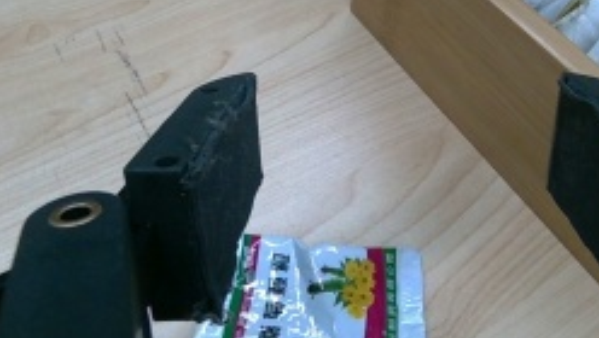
Query: Distance of the sachet at 307,327 from camera < 25 cm? Answer in JSON.
Result: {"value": true}
Query: How far does the spot at pixel 3,138 sit from the sachet at 307,327? In cm, please. No need to be exact. Answer in JSON.
Result: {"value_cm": 16}
Query: For this image, determine the depth of the spot at pixel 136,230. In cm, please. No need to be exact. Answer in JSON.
Result: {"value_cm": 8}
Query: Quick one: depth of the spot at pixel 134,56? In cm, please. No need to be exact. Answer in JSON.
Result: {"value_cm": 27}
Query: How far away from the viewer does the spot at pixel 141,211 sit? In cm, please. No need to be exact. Answer in JSON.
Result: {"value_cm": 8}
Query: How far is it from the spot at pixel 10,100 over to the spot at pixel 402,71? In cm, please. No need to be exact. Answer in JSON.
Result: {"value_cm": 19}
Query: dist the spot at pixel 380,78 to the spot at pixel 134,56? In cm, please. No need to be exact. Answer in JSON.
Result: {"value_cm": 13}
